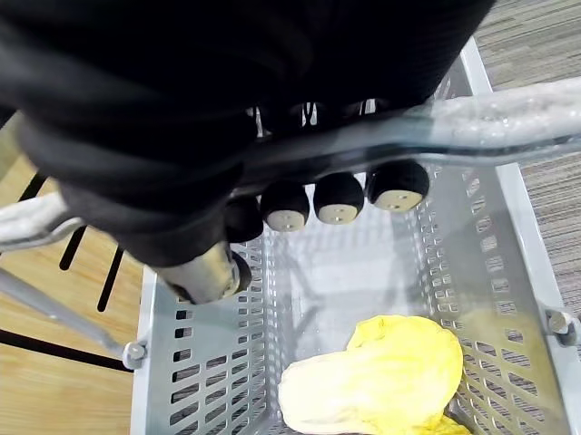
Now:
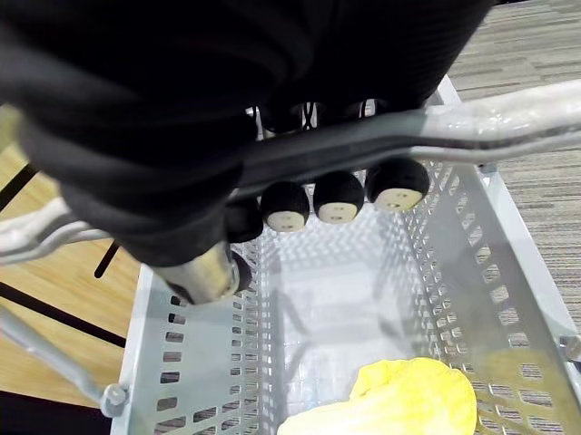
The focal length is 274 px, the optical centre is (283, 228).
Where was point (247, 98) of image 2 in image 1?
on the gripper
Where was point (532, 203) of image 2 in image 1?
hidden
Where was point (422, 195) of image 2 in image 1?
on the gripper
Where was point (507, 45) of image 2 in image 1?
hidden
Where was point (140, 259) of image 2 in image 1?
on the gripper
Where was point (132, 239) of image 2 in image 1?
on the gripper
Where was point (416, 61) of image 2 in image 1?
on the gripper
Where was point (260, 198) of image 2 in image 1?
on the gripper
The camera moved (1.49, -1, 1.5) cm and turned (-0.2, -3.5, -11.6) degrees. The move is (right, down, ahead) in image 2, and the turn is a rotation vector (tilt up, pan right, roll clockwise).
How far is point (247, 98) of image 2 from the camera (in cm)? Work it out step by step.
Same point in image 1: it moves with the camera, so can't triangulate
Depth ≈ 5.1 cm
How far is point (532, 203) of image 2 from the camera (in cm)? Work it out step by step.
Same point in image 1: hidden, so can't triangulate
Depth ≈ 56.8 cm
